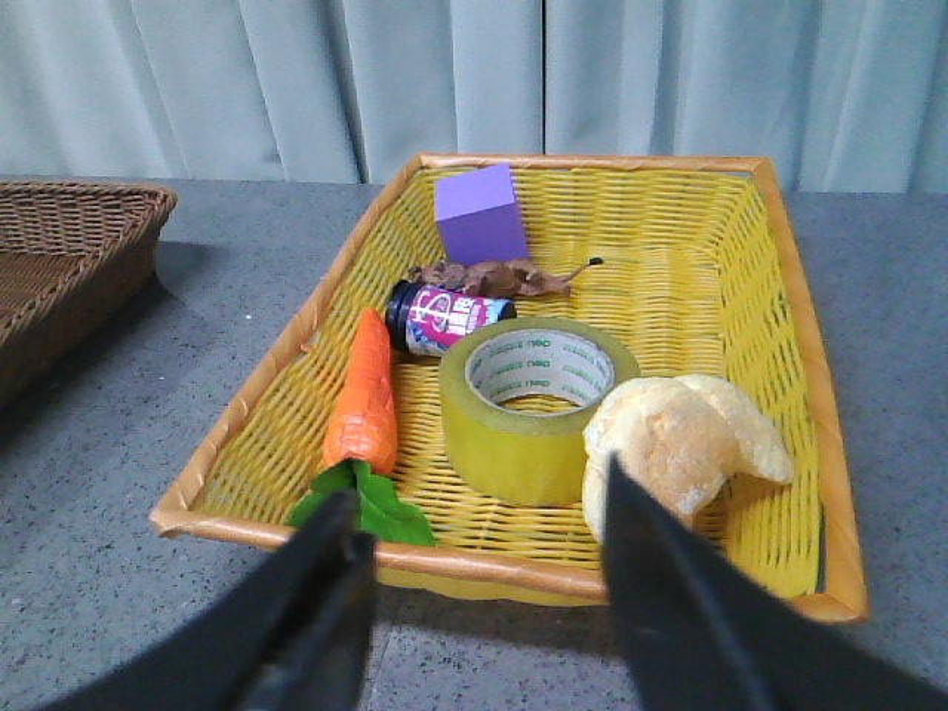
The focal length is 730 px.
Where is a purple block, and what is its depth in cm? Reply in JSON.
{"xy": [479, 218], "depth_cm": 52.7}
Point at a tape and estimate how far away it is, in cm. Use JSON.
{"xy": [522, 458], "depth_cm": 36.5}
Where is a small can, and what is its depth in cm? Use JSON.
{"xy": [430, 317], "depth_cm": 47.4}
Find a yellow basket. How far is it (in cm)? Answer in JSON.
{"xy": [699, 288], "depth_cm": 54.2}
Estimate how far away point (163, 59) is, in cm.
73.4
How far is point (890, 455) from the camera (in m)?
0.412
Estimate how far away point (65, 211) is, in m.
0.636
